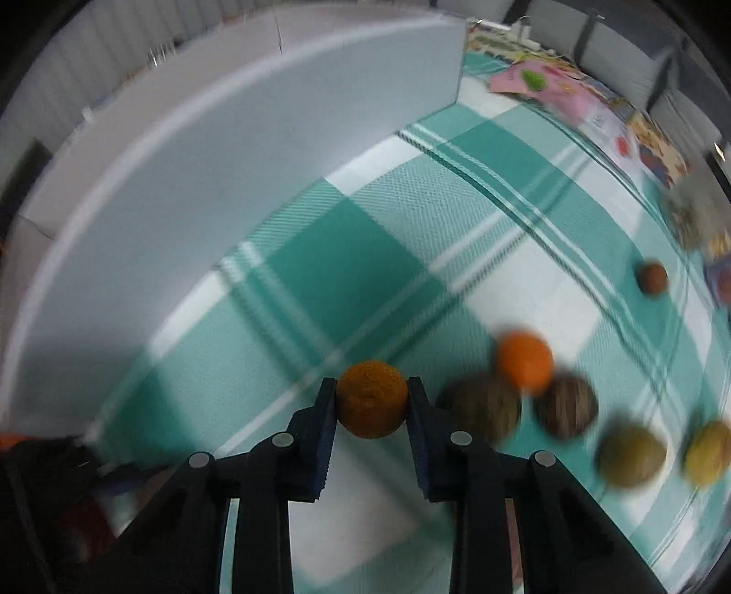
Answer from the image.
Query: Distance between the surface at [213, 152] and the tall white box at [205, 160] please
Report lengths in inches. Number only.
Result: 0.2
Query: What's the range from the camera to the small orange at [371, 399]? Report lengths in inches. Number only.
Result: 4.0
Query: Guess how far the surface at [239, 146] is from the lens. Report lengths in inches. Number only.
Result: 4.6
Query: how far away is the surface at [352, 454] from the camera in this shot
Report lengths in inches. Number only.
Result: 5.2
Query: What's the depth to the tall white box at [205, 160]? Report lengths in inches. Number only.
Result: 4.3
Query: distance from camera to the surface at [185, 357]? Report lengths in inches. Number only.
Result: 6.0
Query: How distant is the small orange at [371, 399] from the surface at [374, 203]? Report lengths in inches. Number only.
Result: 5.1
